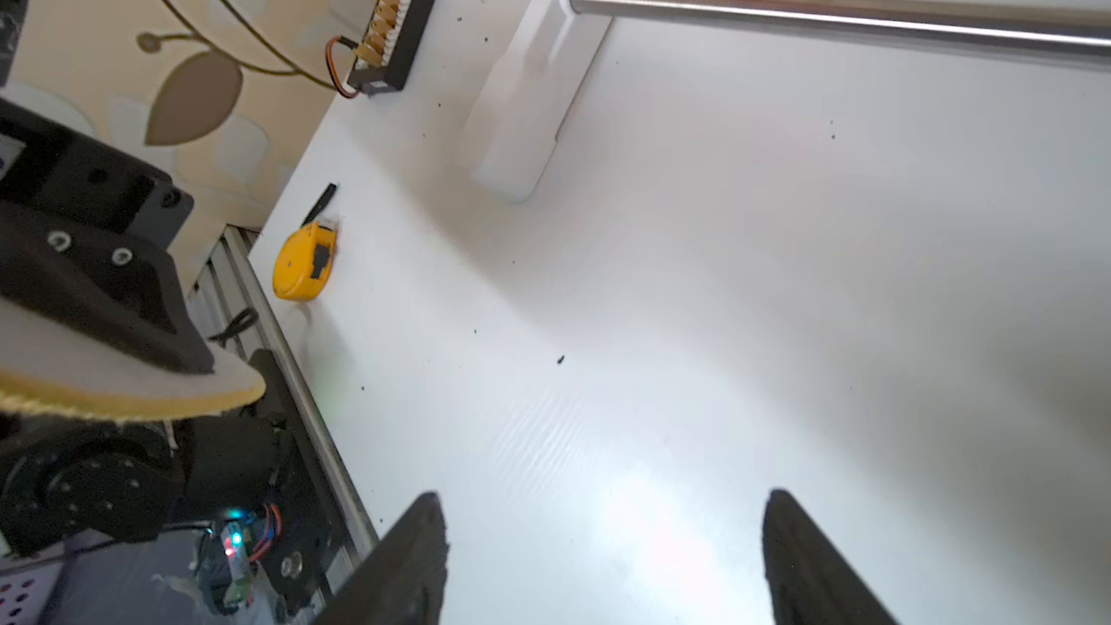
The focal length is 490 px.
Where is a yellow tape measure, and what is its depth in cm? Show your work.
Position in the image: (304, 259)
Edges: (293, 300), (325, 189)
Size in the image = sqrt((325 - 293)^2 + (300 - 189)^2) = 116 px
Actual size ≈ 10.1 cm
Distance from the camera = focal length * actual size / size in the image = 490 * 10.1 / 116 = 42.7 cm
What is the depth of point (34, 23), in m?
0.418
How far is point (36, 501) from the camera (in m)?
0.246
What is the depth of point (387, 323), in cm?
35.7
